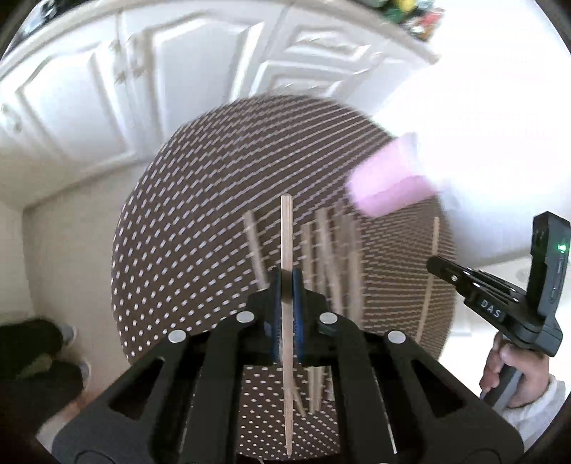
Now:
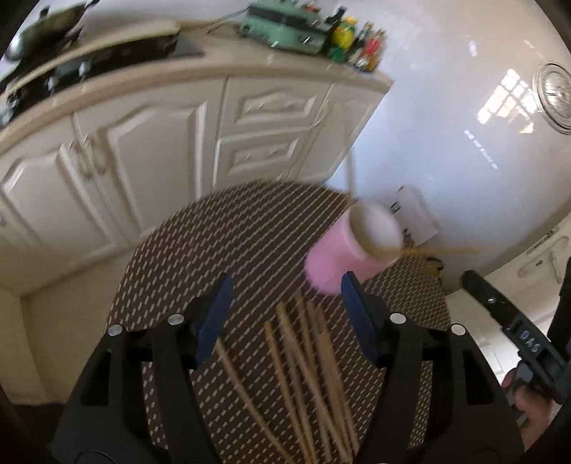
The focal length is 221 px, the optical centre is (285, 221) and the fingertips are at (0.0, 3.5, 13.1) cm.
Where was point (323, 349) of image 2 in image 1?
[353, 270]
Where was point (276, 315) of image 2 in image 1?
[315, 221]
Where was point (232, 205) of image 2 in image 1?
[280, 110]
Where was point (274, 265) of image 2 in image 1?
[318, 172]
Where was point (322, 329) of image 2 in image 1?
[354, 247]
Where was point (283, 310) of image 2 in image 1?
[323, 216]
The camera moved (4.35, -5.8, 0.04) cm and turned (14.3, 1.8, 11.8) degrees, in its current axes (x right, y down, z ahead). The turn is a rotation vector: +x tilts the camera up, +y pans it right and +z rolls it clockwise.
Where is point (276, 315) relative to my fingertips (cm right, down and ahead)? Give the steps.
Same point in image 1: (315, 221)
Lens distortion: too large to triangulate
Estimated depth ≈ 25.0 cm
Right of the camera ≈ -1.1 cm
Down from the camera ≈ 11.4 cm
From the fingertips = (right, down, depth) - fingertips = (-1.1, 11.4, 25.0) - (0.0, 3.5, 13.1) = (-1.1, 7.9, 11.9) cm
Between the fingers? no
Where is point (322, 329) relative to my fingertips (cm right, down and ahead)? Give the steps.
Same point in image 1: (354, 247)
Lens distortion: too large to triangulate
Estimated depth ≈ 25.5 cm
Right of the camera ≈ 4.6 cm
Down from the camera ≈ 13.8 cm
From the fingertips = (right, down, depth) - fingertips = (4.6, 13.8, 25.5) - (0.0, 3.5, 13.1) = (4.6, 10.3, 12.4) cm
Between the fingers? no
